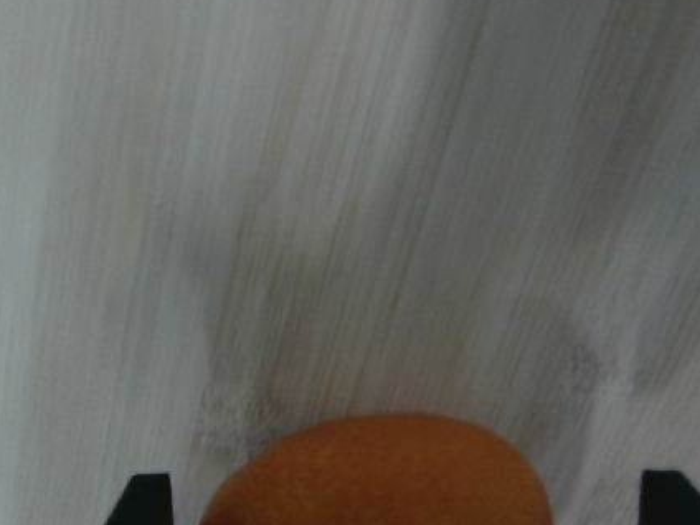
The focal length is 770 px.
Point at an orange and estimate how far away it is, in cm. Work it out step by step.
Pixel: (406, 510)
Edges: (207, 512), (550, 512)
Size in the image = 550 - 207 = 343 px
Real size ≈ 6.4 cm
Distance from the camera = focal length × real size / size in the image = 770 × 6.4 / 343 = 14.4 cm
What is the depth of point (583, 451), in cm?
18.0
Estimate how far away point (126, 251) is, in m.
0.16
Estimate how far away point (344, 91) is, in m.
0.15
